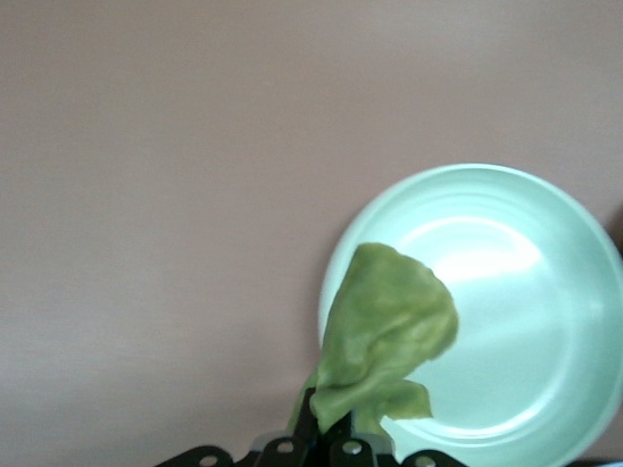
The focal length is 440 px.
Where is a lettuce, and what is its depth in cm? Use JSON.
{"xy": [382, 324], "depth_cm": 15.3}
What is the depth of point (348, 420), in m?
0.137
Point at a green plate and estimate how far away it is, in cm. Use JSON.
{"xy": [536, 324], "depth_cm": 29.2}
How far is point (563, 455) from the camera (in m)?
0.281
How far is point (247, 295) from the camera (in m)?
0.285
